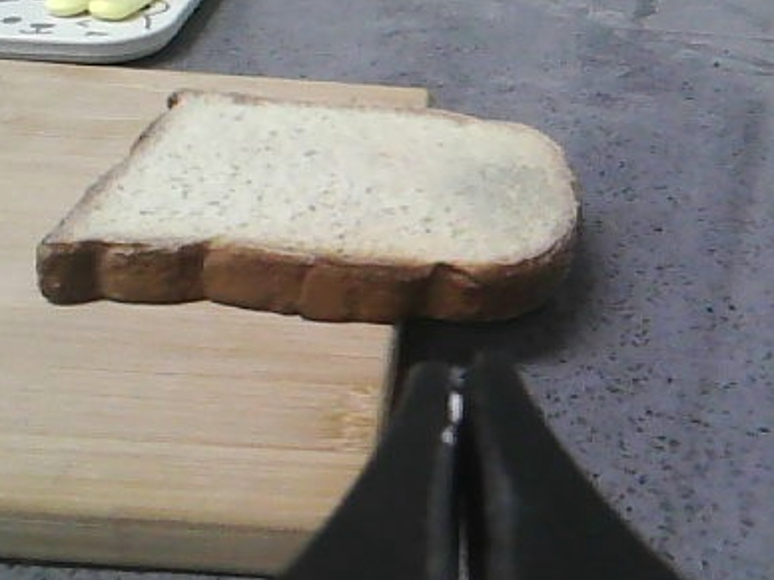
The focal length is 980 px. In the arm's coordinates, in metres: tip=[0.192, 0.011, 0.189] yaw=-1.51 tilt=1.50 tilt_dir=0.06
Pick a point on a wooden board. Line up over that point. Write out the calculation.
Wooden board: pixel (0, 421)
Going straight down, the gripper lands: below the image
Error right in the image: about -0.100 m
Error up in the image: about 0.076 m
Image right, in the arm's axes = (cos(yaw), sin(yaw)) = (cos(-1.51), sin(-1.51)) = (0.061, -0.998)
Image up, in the arm's axes = (-sin(yaw), cos(yaw)) = (0.998, 0.061)
Move = error right * image right + error up * image up = -0.100 * (0.061, -0.998) + 0.076 * (0.998, 0.061) = (0.070, 0.104) m
Target = tip + move = (0.192, 0.011) + (0.070, 0.104) = (0.262, 0.115) m
Distance to move = sqrt(0.070^2 + 0.104^2) = 0.125 m
Lined up before the move (within 0.02 m)? 0.125 >= 0.02, so no
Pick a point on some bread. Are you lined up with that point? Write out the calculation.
Bread: pixel (382, 216)
Going straight down, the gripper lands: below the image
Error right in the image: about -0.022 m
Error up in the image: about 0.146 m
Image right, in the arm's axes = (cos(yaw), sin(yaw)) = (cos(-1.51), sin(-1.51)) = (0.061, -0.998)
Image up, in the arm's axes = (-sin(yaw), cos(yaw)) = (0.998, 0.061)
Move = error right * image right + error up * image up = -0.022 * (0.061, -0.998) + 0.146 * (0.998, 0.061) = (0.144, 0.031) m
Target = tip + move = (0.192, 0.011) + (0.144, 0.031) = (0.336, 0.042) m
Distance to move = sqrt(0.144^2 + 0.031^2) = 0.147 m
Lined up (within 0.02 m)? 0.147 >= 0.02, so no
